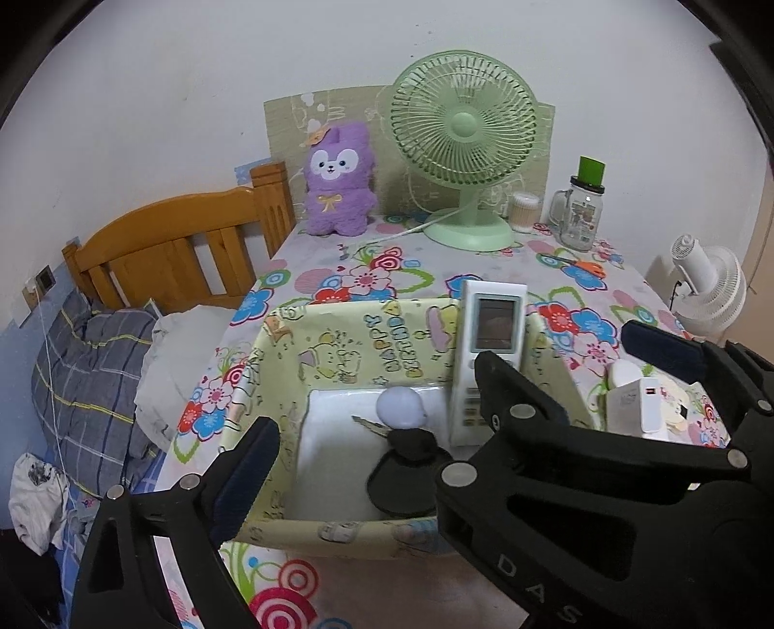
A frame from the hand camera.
<question>Determine the vector, in centimetres, from the camera's origin to the cotton swab jar, with components along x forward, y right, z up.</question>
<answer>50.1, 26.7, 26.0</answer>
<question>Report the vector from the camera to the white charger as three numbers in centimetres, with axes x forward, y right, z up.</question>
<answer>17.4, 20.3, -5.6</answer>
<question>Along the camera axes (x forward, y right, z up), how far is the green desk fan from the camera in each direction? Give signed values in centimetres.</question>
<answer>34.5, 10.3, 24.3</answer>
<question>Measured from the camera, what are the coordinates of the purple plush along x forward, y right, z up? Please use centimetres.</question>
<answer>46.5, -8.9, 27.8</answer>
<question>Identify the key and give its position relative to the camera as x, y, z in centimetres, using the axes x forward, y right, z up.</question>
<answer>21.2, 1.3, -8.0</answer>
<question>Can you work out the 3D position of the pale lilac ball relative to the camera? Please use x forward, y right, z up and give the numbers in centimetres.</question>
<answer>23.7, 1.0, -5.8</answer>
